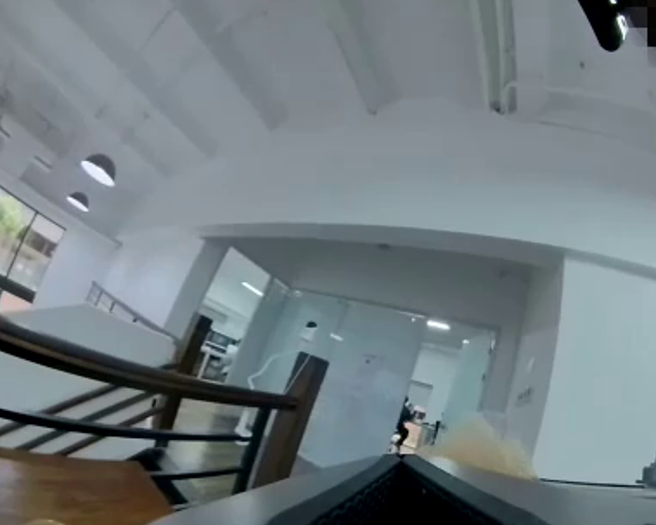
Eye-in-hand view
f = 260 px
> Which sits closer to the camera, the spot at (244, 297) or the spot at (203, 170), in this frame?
spot at (203, 170)
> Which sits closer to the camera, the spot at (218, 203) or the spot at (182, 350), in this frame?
spot at (182, 350)
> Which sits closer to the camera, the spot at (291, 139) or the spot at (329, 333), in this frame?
spot at (291, 139)
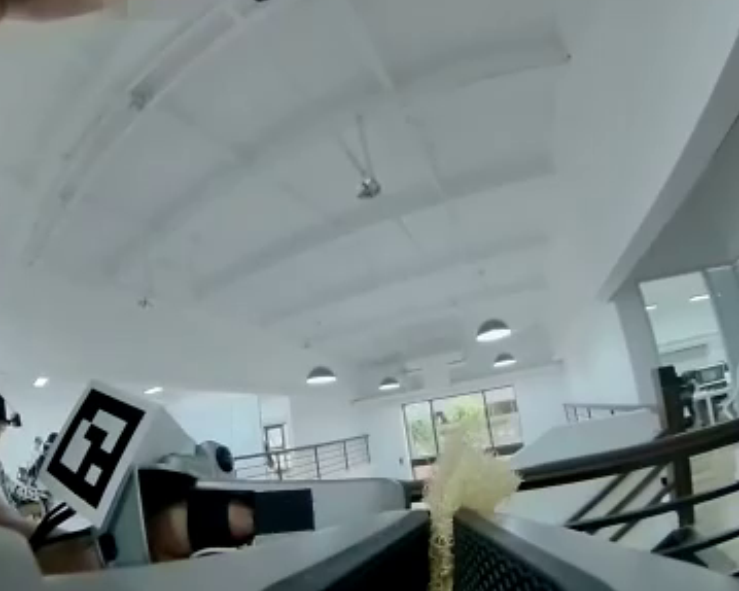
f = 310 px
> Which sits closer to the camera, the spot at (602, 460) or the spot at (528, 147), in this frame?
spot at (602, 460)
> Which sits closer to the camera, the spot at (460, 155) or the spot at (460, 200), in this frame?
spot at (460, 155)
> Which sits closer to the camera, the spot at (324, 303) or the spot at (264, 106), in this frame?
spot at (264, 106)
